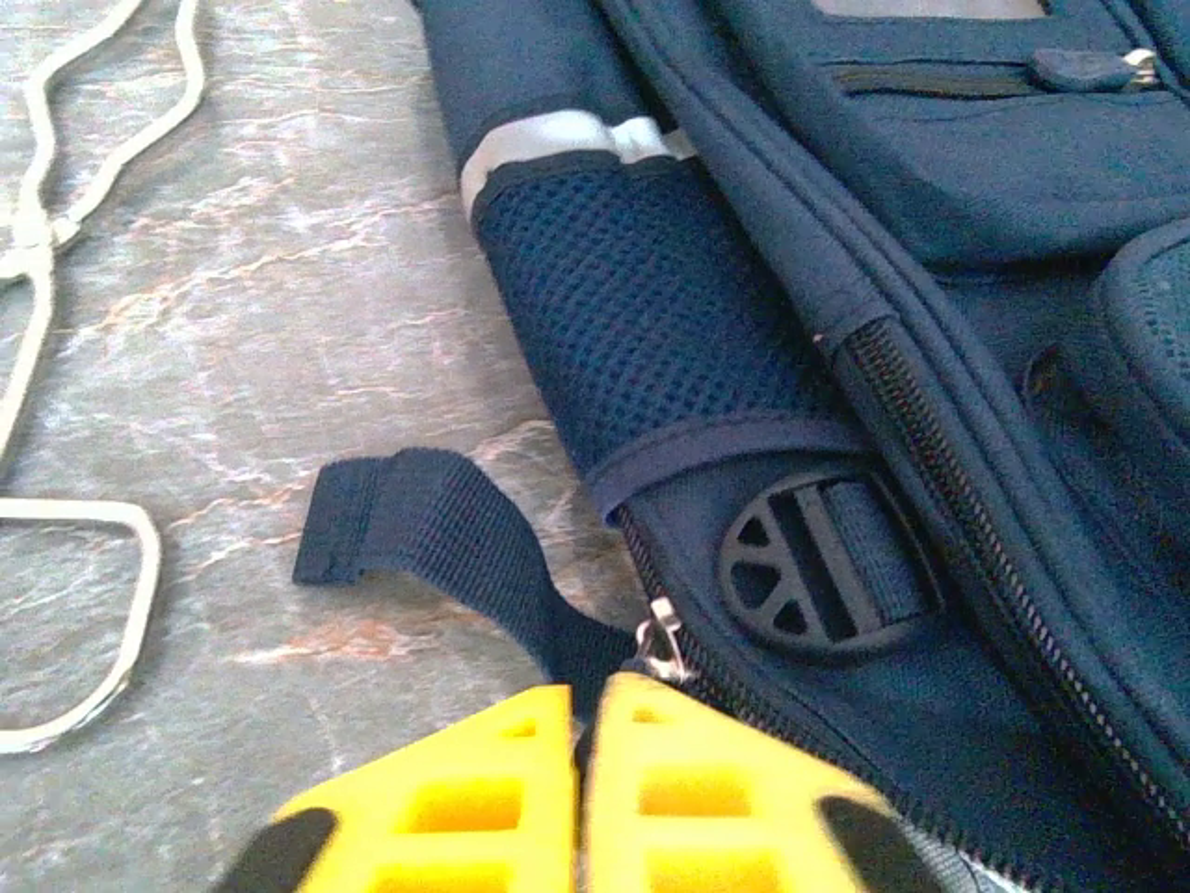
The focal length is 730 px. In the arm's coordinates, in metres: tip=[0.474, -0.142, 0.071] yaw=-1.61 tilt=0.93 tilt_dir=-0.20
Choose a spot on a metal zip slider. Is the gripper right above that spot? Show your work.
Metal zip slider: at (655, 642)
Where the gripper would land: (538, 751)
Error right in the picture ≈ 0.014 m
Error up in the picture ≈ 0.015 m
Picture right, in the arm's axes = (cos(yaw), sin(yaw)) = (cos(-1.61), sin(-1.61)) = (-0.039, -0.999)
Picture up, in the arm's axes = (-sin(yaw), cos(yaw)) = (0.999, -0.039)
Move = error right × picture right + error up × picture up = 0.014 × (-0.039, -0.999) + 0.015 × (0.999, -0.039) = (0.014, -0.015) m
New position = tip + move = (0.474, -0.142) + (0.014, -0.015) = (0.488, -0.157) m
Length of the move = √(0.014² + (-0.015)²) = 0.021 m
Lined up (within 0.02 m)? 0.021 ≥ 0.02, so no
